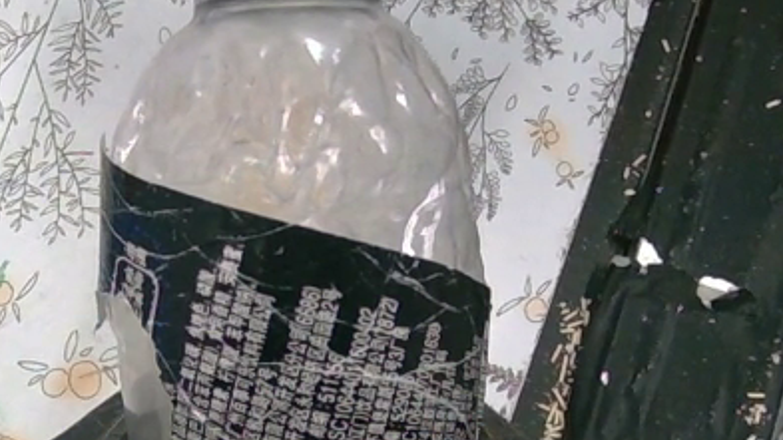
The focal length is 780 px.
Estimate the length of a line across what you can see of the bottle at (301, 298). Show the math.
Real size ~ 5.0 cm
Edge pixels: (100, 298), (487, 298)
Size in pixels = 487 - 100 = 387 px
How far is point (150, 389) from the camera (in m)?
0.097
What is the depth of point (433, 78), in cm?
10.0
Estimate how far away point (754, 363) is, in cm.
27.2
